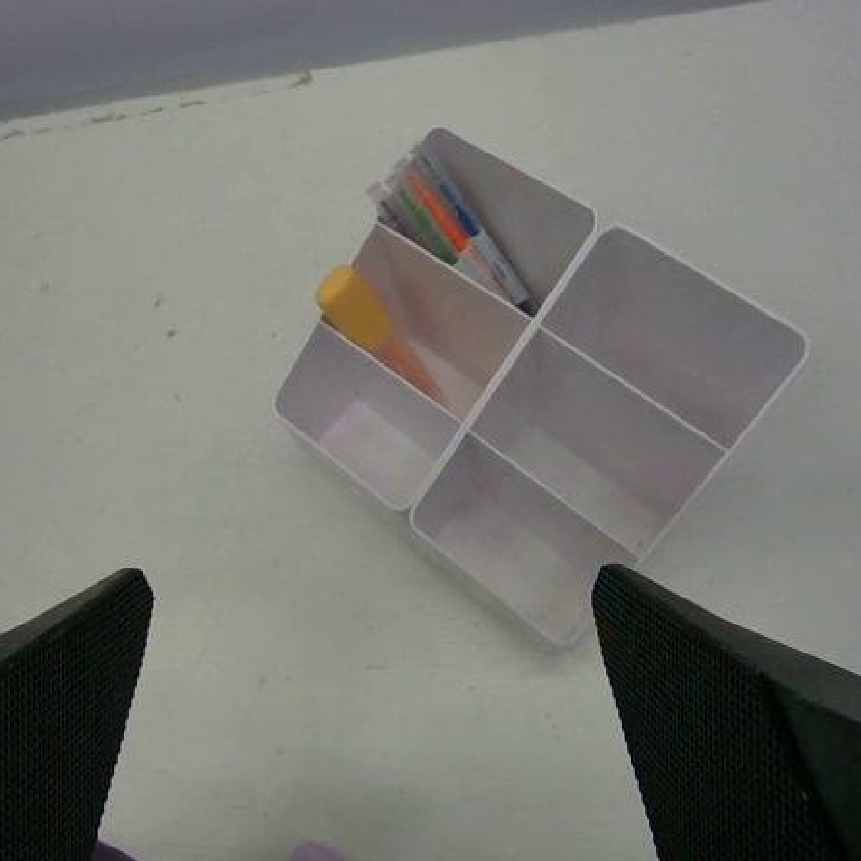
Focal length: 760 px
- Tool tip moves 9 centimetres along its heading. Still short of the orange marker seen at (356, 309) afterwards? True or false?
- True
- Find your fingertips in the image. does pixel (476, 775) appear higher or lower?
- Lower
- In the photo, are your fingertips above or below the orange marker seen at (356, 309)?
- Below
